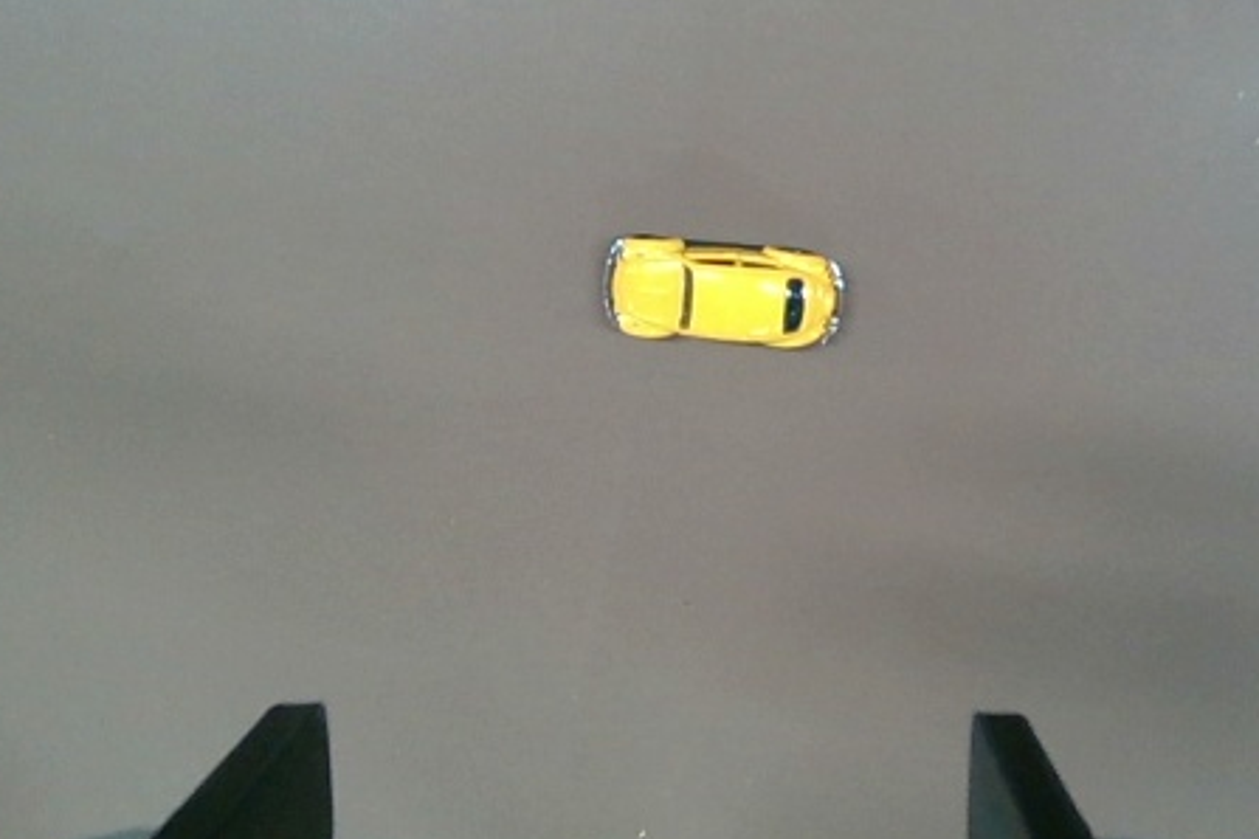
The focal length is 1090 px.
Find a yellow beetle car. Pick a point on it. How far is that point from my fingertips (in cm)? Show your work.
Where the fingertips would meet: pixel (659, 736), depth ~ 16.4 cm
Yellow beetle car: pixel (702, 291), depth ~ 49.9 cm
Ahead = object depth - fingertip depth = 49.9 - 16.4 = 33.5 cm
Right of the fingertips ~ -0.2 cm
Down from the fingertips ~ -8.2 cm
Total distance = sqrt(ahead**2 + right**2 + down**2) = sqrt(33.5**2 + (-0.2)**2 + (-8.2)**2) = 34.5 cm
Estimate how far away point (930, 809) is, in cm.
59.0
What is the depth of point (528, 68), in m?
0.522
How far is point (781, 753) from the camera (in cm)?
58.8
